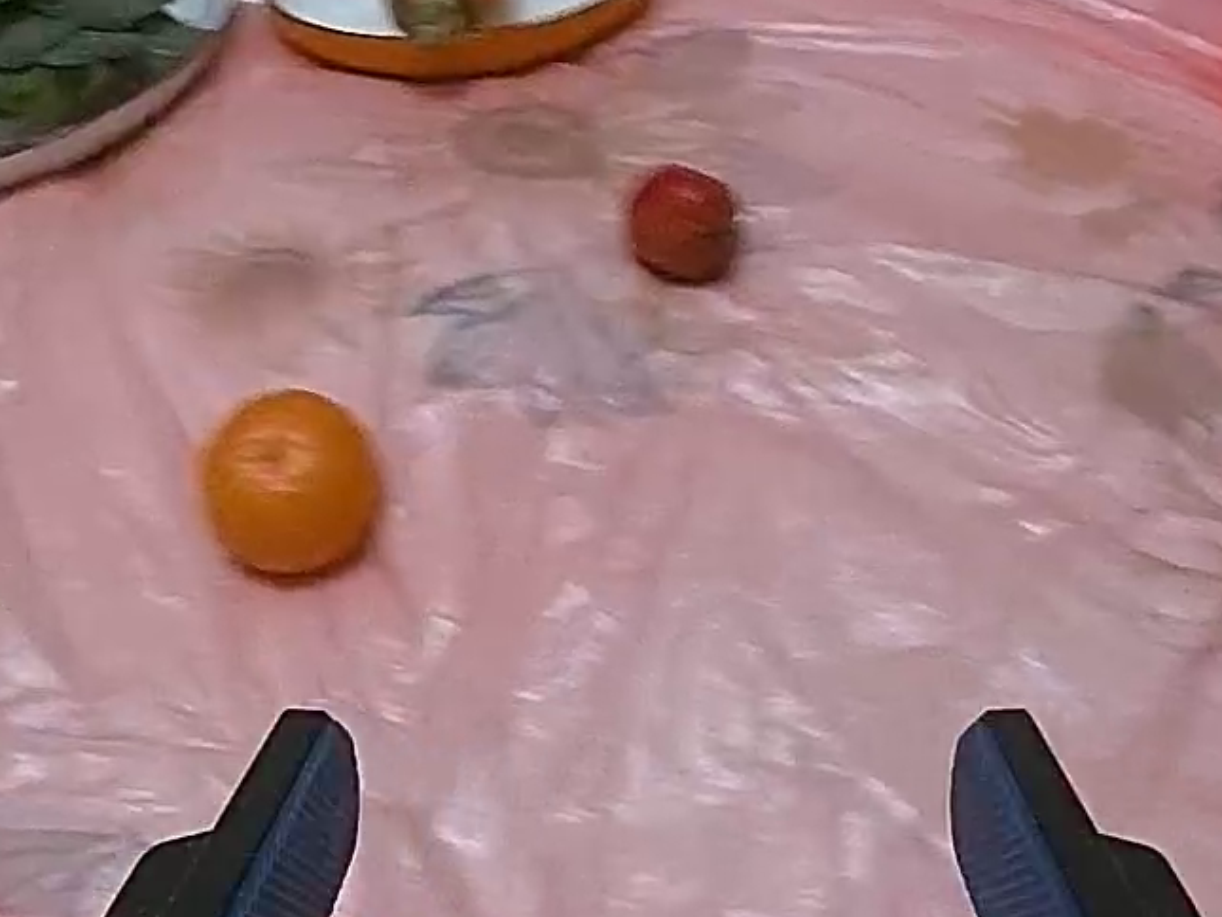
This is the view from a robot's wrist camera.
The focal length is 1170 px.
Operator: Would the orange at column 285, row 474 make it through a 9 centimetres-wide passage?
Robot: Yes
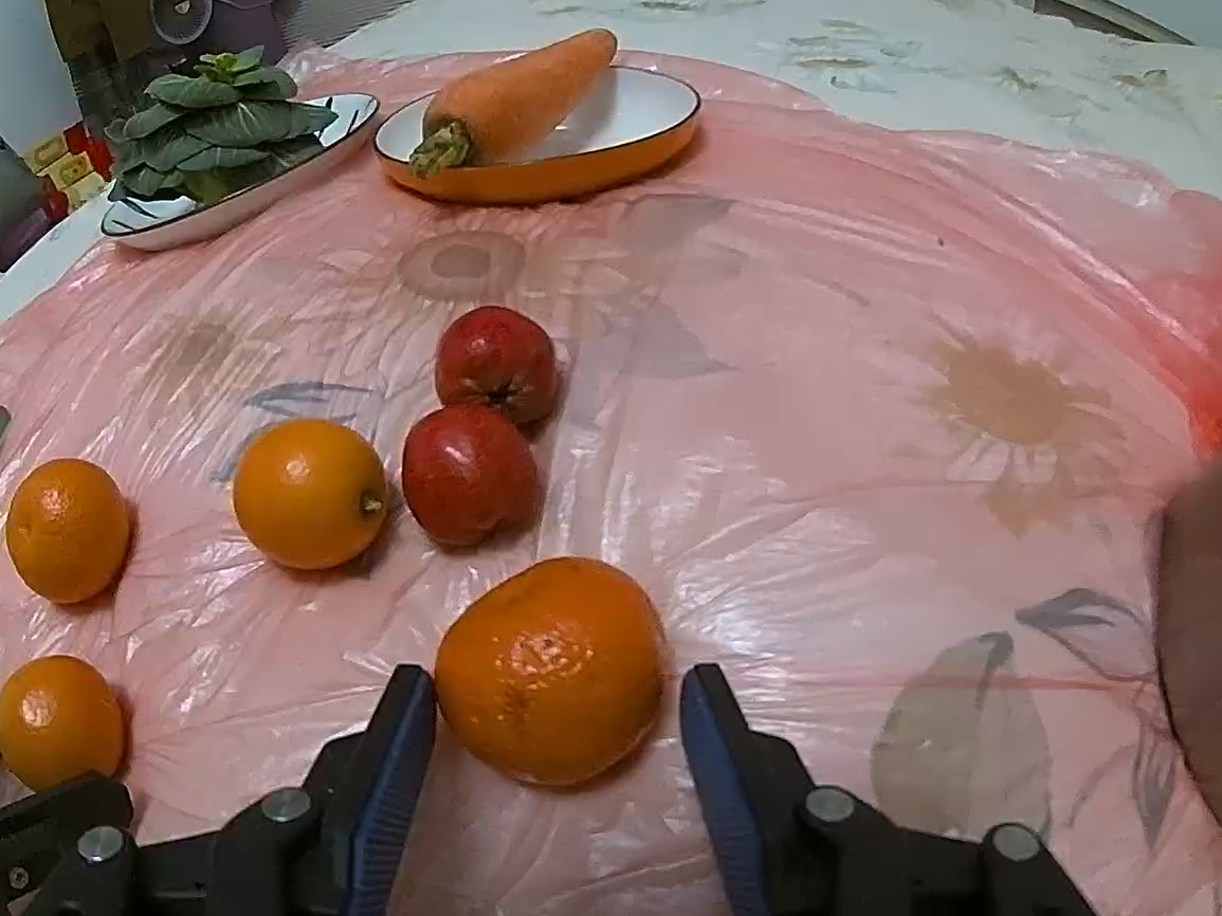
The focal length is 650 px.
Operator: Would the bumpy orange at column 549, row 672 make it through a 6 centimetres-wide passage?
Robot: Yes
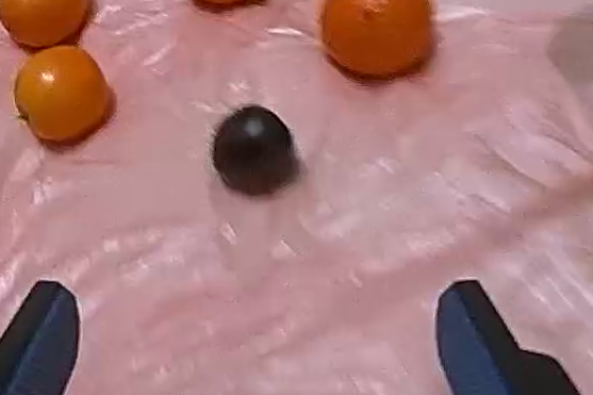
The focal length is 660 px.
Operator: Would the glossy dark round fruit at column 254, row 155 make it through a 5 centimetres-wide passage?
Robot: Yes
